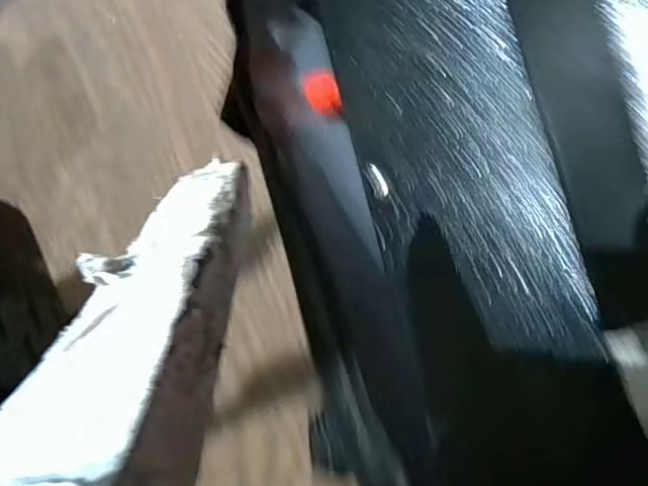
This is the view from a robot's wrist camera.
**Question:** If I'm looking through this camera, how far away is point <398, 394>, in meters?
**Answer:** approximately 0.19 m

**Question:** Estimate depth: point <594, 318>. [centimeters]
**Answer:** approximately 16 cm

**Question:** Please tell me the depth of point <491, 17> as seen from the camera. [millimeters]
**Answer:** approximately 172 mm

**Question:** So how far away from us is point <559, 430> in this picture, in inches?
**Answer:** approximately 7 in

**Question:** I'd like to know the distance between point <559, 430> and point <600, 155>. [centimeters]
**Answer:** approximately 7 cm

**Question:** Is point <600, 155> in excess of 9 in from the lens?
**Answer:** no

